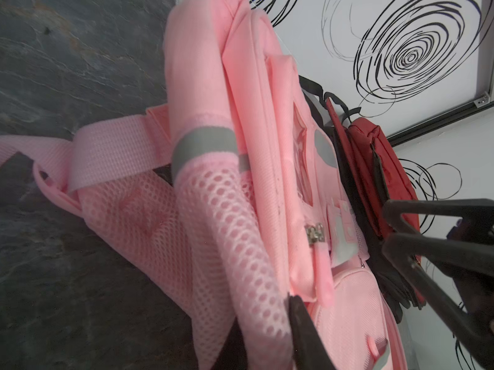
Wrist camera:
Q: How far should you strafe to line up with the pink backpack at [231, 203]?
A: 0.5 in left
